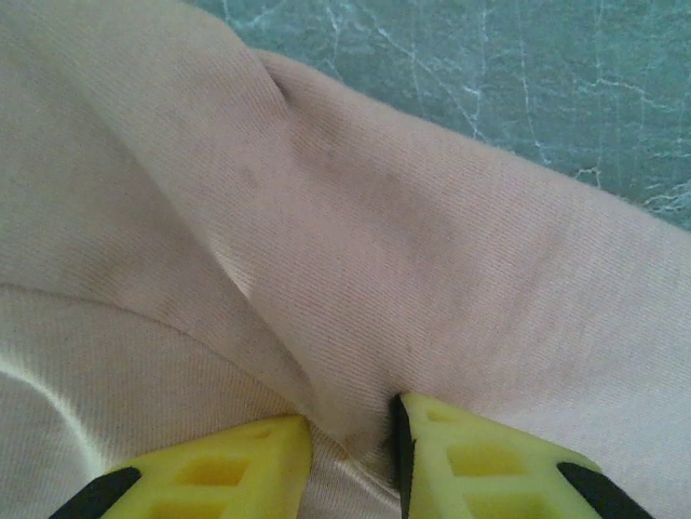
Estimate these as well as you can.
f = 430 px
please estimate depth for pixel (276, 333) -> around 9 centimetres
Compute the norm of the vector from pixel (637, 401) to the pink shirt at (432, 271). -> around 7 centimetres
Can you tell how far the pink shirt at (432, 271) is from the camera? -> around 9 centimetres
